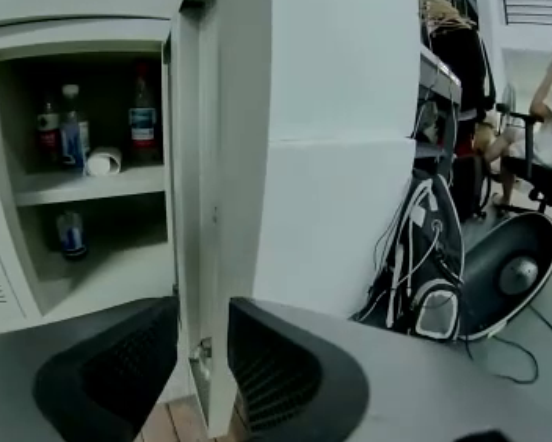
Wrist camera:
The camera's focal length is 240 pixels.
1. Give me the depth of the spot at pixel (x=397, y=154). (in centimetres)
Approximately 50.5 cm.
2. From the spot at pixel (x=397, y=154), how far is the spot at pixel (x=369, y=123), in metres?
Approximately 0.103 m.
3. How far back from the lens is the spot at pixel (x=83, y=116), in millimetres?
Approximately 327 mm.
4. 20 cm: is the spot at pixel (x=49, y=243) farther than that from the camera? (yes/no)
Yes.
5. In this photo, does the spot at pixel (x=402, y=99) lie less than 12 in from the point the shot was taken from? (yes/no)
No.
